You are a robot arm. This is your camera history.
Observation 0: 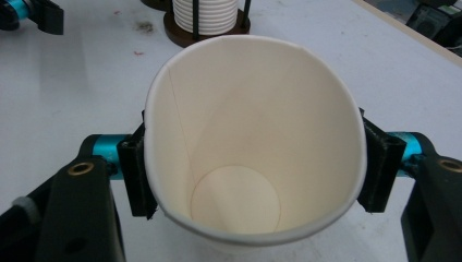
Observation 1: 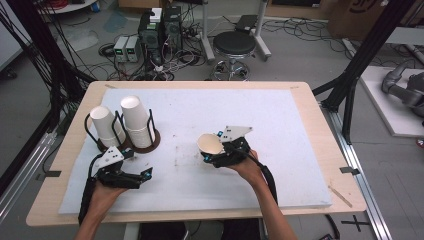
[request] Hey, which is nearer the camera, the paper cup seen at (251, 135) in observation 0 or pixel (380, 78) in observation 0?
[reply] The paper cup seen at (251, 135) in observation 0, by the look of it.
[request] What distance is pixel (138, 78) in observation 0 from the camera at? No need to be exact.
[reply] I'd estimate 23 centimetres.
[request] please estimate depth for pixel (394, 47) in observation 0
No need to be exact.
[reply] About 31 centimetres.
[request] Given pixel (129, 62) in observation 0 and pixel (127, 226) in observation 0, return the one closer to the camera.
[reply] Pixel (127, 226) in observation 0 sits closer.
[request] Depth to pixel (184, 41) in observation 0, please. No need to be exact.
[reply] 26 centimetres.
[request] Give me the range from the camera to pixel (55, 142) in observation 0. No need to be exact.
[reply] 18 centimetres from the camera.
